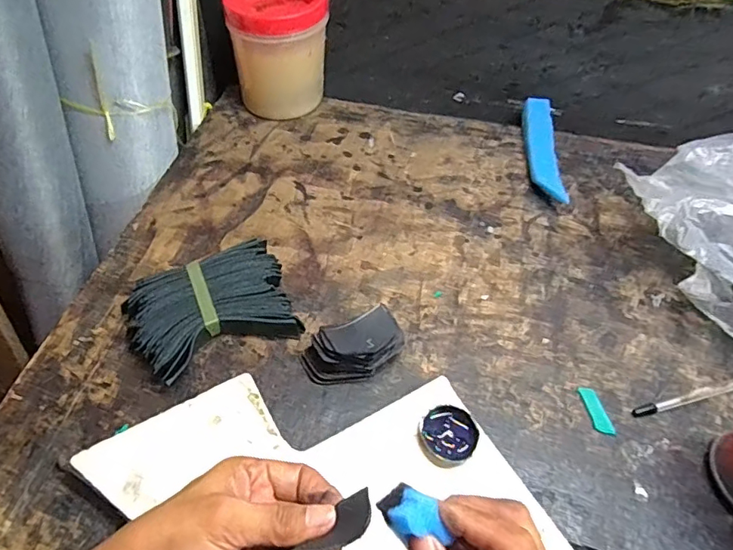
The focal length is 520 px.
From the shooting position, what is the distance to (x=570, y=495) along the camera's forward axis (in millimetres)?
405

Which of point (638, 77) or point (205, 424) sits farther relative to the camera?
point (638, 77)

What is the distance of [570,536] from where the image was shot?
38.8 cm

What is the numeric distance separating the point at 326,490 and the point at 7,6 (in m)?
0.48

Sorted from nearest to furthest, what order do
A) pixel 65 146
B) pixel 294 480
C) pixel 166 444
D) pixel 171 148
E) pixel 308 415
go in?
pixel 294 480, pixel 166 444, pixel 308 415, pixel 65 146, pixel 171 148

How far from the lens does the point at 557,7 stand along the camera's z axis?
591 millimetres

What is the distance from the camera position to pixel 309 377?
1.451 ft

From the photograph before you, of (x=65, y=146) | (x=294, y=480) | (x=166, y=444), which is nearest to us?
(x=294, y=480)

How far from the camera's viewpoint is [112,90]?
0.49 m

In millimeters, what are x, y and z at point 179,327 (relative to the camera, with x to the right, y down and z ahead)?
(-161, 45, 426)

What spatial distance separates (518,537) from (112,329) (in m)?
0.37

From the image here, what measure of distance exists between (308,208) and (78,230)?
27.7cm

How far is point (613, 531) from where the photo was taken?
0.39 meters

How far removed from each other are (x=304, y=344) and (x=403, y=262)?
137 mm

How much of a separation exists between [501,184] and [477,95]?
0.17m

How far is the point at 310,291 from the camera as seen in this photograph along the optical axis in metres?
0.50

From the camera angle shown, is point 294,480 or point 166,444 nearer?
point 294,480

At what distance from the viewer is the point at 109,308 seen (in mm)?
464

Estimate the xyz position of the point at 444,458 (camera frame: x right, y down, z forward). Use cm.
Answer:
(5.3, 13.0, 38.3)

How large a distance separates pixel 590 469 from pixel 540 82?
0.46m

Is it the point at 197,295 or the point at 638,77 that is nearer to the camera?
the point at 197,295

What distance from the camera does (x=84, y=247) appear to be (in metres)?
0.58

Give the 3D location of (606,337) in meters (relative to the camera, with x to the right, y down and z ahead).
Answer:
(0.208, 0.054, 0.491)
